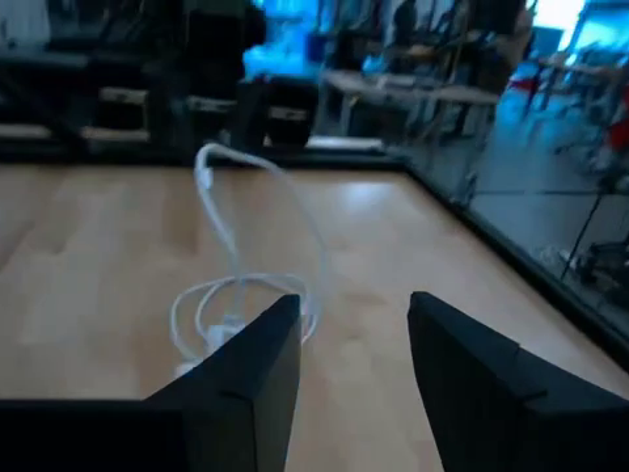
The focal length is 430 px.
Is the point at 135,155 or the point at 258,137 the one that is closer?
the point at 258,137

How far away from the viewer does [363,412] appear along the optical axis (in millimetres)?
285

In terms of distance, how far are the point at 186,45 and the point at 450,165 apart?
3186 millimetres

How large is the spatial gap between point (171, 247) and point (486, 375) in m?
0.412

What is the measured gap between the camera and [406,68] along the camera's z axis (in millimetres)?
3556

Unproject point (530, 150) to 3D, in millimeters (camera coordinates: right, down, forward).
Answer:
(2152, -857, 4260)

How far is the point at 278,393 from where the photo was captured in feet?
0.248

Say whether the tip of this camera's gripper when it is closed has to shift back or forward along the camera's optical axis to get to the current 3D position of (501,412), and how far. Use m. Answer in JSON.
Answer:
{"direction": "back", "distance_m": 0.046}

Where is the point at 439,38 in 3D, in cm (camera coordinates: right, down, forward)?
(102.5, -161.6, 349.7)

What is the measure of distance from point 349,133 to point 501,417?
112.38 inches

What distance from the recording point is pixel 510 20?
3.365m

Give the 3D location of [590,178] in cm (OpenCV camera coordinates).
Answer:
(240.9, -49.8, 371.5)

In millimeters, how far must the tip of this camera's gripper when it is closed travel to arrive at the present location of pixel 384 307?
292

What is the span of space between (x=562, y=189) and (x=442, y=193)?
333.4 cm

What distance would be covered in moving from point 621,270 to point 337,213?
6.900 feet

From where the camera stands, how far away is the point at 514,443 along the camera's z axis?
60 mm

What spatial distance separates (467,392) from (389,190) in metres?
0.589

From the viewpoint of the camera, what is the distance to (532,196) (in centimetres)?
318.8

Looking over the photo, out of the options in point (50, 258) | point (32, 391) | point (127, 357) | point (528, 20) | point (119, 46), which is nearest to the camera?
point (32, 391)

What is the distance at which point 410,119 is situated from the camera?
325.2cm

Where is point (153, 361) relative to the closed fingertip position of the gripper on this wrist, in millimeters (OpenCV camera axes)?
(-125, 70, 194)

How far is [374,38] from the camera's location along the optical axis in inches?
149.86

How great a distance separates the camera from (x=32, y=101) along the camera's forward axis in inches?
22.05

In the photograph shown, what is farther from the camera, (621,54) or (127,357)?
(621,54)

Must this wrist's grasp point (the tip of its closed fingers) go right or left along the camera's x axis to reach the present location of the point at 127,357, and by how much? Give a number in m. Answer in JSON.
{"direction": "left", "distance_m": 0.144}

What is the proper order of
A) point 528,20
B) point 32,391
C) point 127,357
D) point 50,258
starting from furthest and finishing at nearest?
1. point 528,20
2. point 50,258
3. point 127,357
4. point 32,391

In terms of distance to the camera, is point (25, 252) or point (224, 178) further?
point (224, 178)
